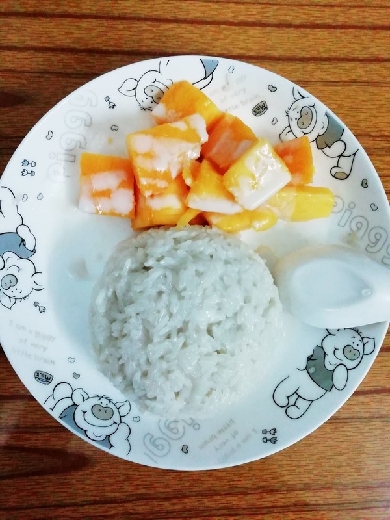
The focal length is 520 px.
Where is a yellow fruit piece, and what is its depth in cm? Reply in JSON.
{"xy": [164, 152], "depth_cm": 27.2}
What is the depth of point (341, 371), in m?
0.286
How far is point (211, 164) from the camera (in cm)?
28.3
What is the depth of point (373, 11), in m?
0.314
